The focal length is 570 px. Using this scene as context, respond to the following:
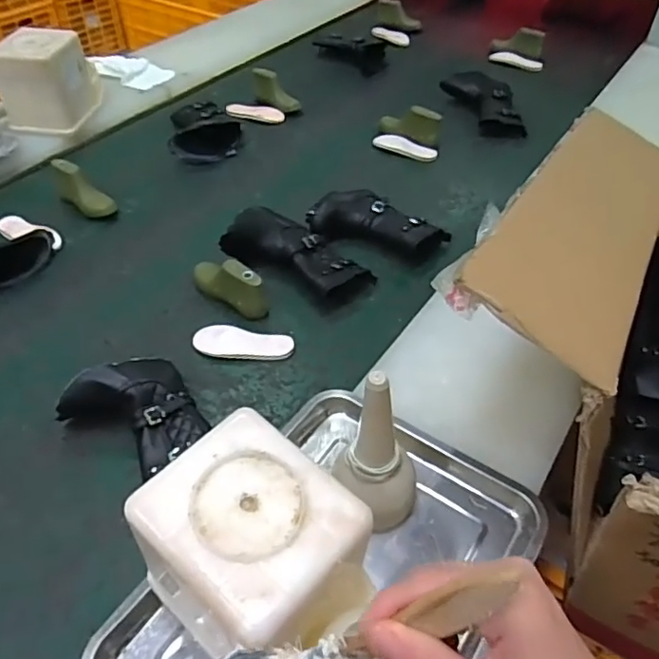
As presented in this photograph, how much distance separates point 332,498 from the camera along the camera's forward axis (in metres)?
0.429

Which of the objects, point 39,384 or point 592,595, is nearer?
point 592,595

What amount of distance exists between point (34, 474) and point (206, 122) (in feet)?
2.611

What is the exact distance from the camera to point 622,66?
60.49 inches

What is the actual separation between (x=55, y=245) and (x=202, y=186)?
0.973ft

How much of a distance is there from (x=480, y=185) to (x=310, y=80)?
0.623 metres

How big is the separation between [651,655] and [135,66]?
4.955 feet

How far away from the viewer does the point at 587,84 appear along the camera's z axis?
1425mm

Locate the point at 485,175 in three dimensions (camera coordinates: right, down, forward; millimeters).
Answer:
(314, -310, 1138)

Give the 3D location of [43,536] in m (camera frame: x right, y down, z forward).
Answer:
(-0.327, 0.237, 0.646)

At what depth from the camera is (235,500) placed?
1.392 feet

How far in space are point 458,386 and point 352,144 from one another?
0.742m

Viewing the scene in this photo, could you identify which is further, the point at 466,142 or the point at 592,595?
the point at 466,142

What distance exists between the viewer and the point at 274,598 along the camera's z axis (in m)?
0.384

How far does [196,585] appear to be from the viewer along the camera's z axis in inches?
15.31

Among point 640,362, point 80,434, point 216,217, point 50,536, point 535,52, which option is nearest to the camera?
point 50,536

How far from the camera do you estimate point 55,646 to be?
0.568 meters

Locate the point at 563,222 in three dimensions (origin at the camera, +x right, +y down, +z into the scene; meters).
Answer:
(0.280, -0.128, 0.677)

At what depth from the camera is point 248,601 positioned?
0.380 metres

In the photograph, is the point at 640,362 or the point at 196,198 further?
the point at 196,198

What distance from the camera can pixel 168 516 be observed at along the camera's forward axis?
415 mm

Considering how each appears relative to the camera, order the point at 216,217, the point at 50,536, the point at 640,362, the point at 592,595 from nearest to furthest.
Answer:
the point at 592,595 → the point at 50,536 → the point at 640,362 → the point at 216,217

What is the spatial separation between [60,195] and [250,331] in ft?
1.809
